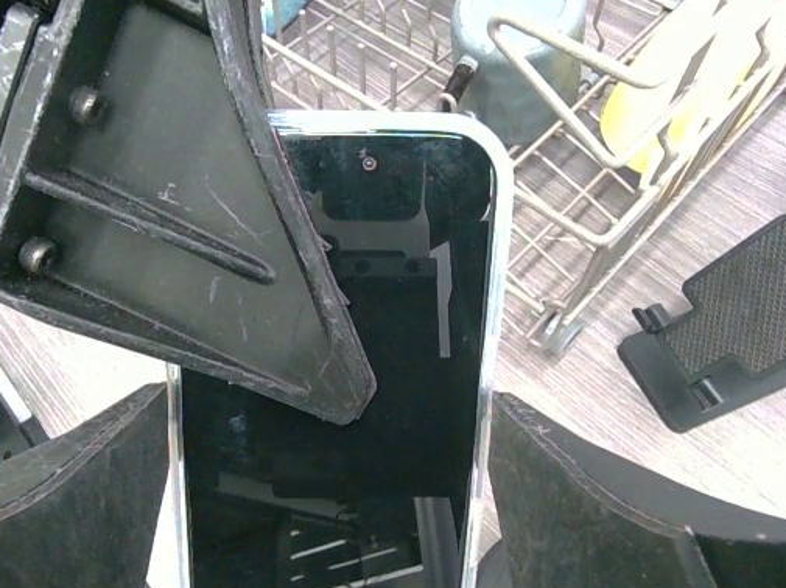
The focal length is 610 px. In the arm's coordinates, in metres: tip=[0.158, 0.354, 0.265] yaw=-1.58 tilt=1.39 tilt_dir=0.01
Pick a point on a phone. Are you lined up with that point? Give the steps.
Phone: at (327, 537)
Spot straight below the gripper: (327, 407)
Gap right in the image ~ -0.002 m
Gap up in the image ~ -0.028 m
Image right, in the arm's axes = (cos(yaw), sin(yaw)) = (cos(-1.58), sin(-1.58)) = (-0.009, -1.000)
Image up, in the arm's axes = (-sin(yaw), cos(yaw)) = (1.000, -0.009)
Move = gap right * image right + gap up * image up = -0.002 * (-0.009, -1.000) + (-0.028) * (1.000, -0.009) = (-0.028, 0.002) m
Goal = tip + move = (0.158, 0.354) + (-0.028, 0.002) = (0.130, 0.356) m
Distance to move = sqrt((-0.028)**2 + 0.002**2) = 0.028 m
Lined up (within 0.02 m)? 0.028 >= 0.02, so no
